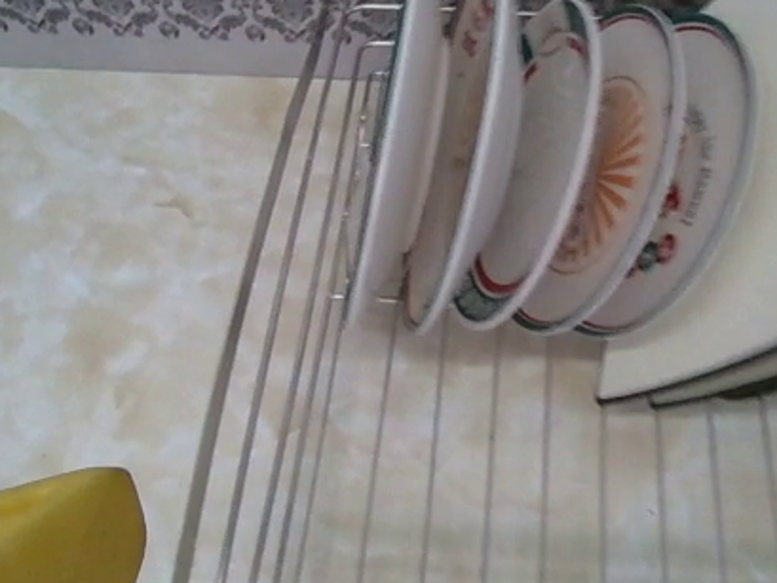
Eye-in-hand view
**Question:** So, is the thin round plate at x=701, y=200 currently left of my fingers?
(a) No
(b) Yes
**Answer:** (a) No

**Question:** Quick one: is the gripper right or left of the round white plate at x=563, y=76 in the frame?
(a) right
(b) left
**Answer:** (b) left

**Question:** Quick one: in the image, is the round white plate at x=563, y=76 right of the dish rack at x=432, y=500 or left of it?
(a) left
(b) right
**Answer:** (b) right

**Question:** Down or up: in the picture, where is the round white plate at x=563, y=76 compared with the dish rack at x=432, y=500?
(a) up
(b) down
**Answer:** (a) up

